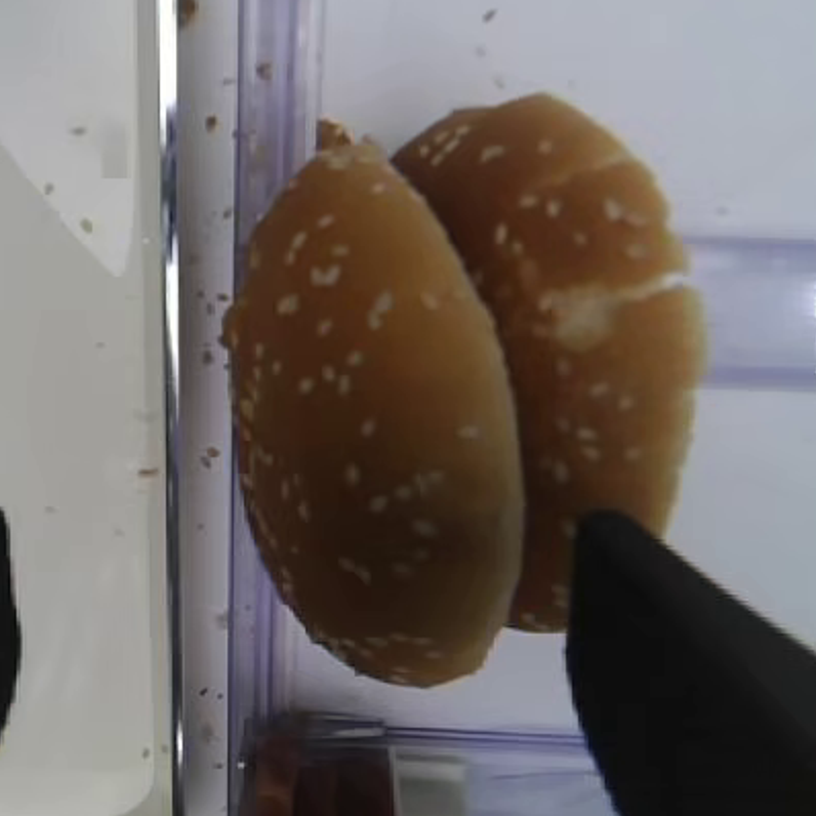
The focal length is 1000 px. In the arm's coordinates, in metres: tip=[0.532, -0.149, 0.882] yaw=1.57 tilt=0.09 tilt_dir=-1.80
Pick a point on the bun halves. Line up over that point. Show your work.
Bun halves: pixel (472, 384)
Where the gripper would land: (306, 490)
Gap right in the image ≈ 0.022 m
Gap up in the image ≈ 0.018 m
Image right, in the arm's axes = (cos(yaw), sin(yaw)) = (cos(1.57), sin(1.57)) = (0.001, 1.000)
Image up, in the arm's axes = (-sin(yaw), cos(yaw)) = (-1.000, 0.001)
Move = gap right × image right + gap up × image up = 0.022 × (0.001, 1.000) + 0.018 × (-1.000, 0.001) = (-0.018, 0.022) m
Target = tip + move = (0.532, -0.149) + (-0.018, 0.022) = (0.514, -0.127) m
Distance to move = √((-0.018)² + 0.022²) = 0.028 m
Lined up before the move (within 0.02 m)? 0.028 ≥ 0.02, so no
